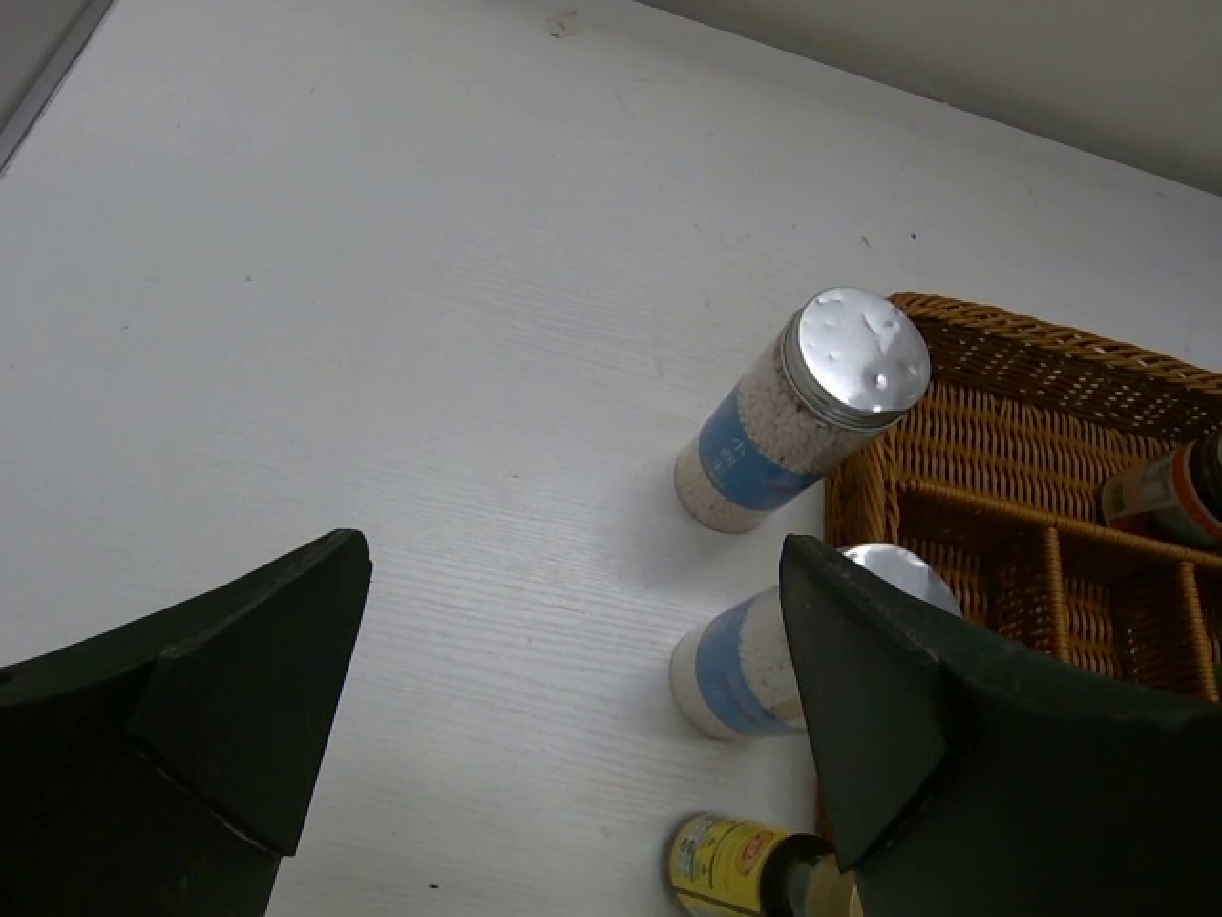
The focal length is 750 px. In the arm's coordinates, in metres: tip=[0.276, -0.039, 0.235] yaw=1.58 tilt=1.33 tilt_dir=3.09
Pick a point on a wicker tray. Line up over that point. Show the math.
Wicker tray: at (1037, 409)
Where the gripper would land: (465, 701)
Gap right in the image ≈ 0.351 m
Gap up in the image ≈ 0.193 m
Image right, in the arm's axes = (cos(yaw), sin(yaw)) = (cos(1.58), sin(1.58)) = (-0.009, 1.000)
Image up, in the arm's axes = (-sin(yaw), cos(yaw)) = (-1.000, -0.009)
Move = gap right · image right + gap up · image up = 0.351 · (-0.009, 1.000) + 0.193 · (-1.000, -0.009) = (-0.196, 0.349) m
Target = tip + move = (0.276, -0.039) + (-0.196, 0.349) = (0.080, 0.310) m
Length of the move = √((-0.196)² + 0.349²) = 0.400 m
Already lined up (within 0.02 m)? 0.400 ≥ 0.02, so no
